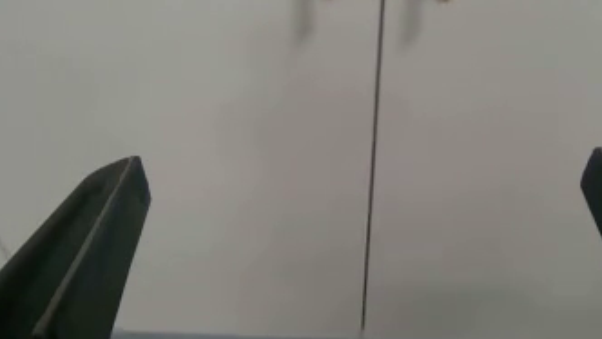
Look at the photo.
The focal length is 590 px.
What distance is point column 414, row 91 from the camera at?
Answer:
47.0 cm.
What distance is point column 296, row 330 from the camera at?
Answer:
68.2 cm.
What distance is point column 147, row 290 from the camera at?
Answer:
65.3 cm.
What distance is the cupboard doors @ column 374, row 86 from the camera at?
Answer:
46.9 cm.
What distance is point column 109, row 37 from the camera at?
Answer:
45.8 cm.
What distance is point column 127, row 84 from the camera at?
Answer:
48.4 cm.
